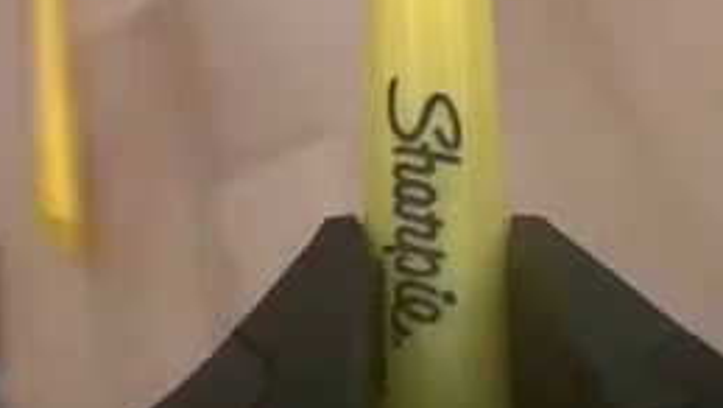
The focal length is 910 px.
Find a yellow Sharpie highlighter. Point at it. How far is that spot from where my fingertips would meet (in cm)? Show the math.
Where the fingertips would meet: pixel (426, 260), depth ≈ 10.9 cm
Yellow Sharpie highlighter: pixel (428, 202), depth ≈ 9.8 cm
Ahead = object depth − fingertip depth = 9.8 − 10.9 = -1.1 cm
Right of the fingertips ≈ -0.1 cm
Down from the fingertips ≈ -0.8 cm
Total distance = √(ahead² + right² + down²) = √((-1.1)² + (-0.1)² + (-0.8)²) = 1.4 cm
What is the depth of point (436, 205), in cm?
9.8
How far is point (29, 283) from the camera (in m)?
0.30
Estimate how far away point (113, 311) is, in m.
0.29
